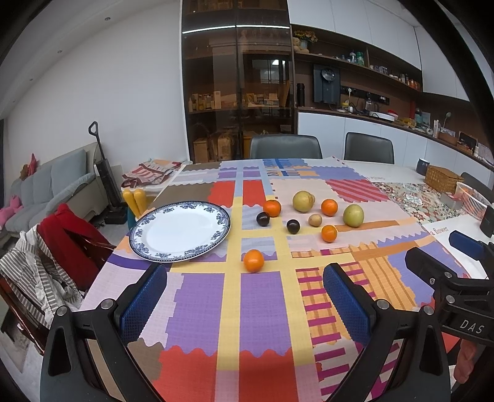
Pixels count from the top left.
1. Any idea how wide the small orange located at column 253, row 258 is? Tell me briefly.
Roughly 1.2 in.
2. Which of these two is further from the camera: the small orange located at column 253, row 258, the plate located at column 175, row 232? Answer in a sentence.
The plate sits farther back.
